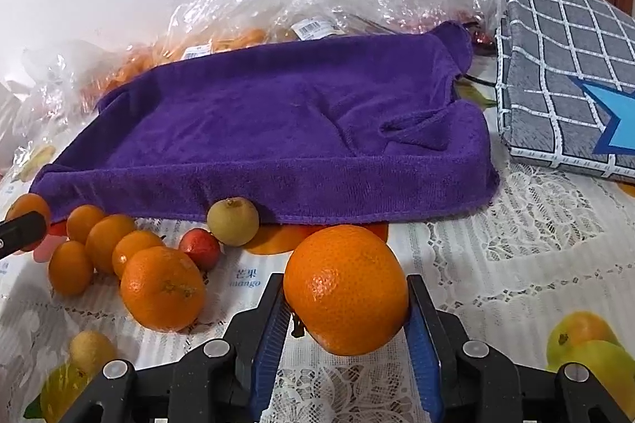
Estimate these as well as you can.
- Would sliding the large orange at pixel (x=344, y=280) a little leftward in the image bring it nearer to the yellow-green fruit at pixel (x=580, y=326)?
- no
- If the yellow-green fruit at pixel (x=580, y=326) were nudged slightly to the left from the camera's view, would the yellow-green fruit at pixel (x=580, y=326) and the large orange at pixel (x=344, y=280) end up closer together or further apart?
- closer together
